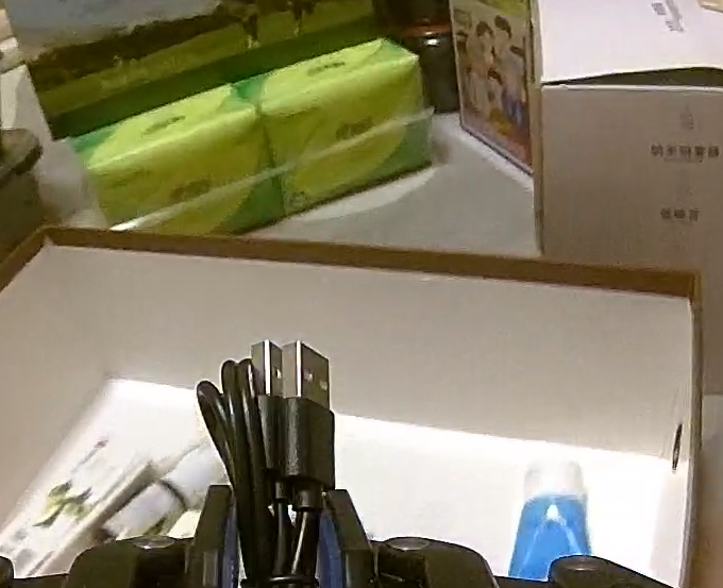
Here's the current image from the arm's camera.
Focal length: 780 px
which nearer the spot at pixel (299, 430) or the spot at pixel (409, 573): spot at pixel (409, 573)
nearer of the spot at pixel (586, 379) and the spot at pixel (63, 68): spot at pixel (586, 379)
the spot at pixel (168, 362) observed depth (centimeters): 45.6
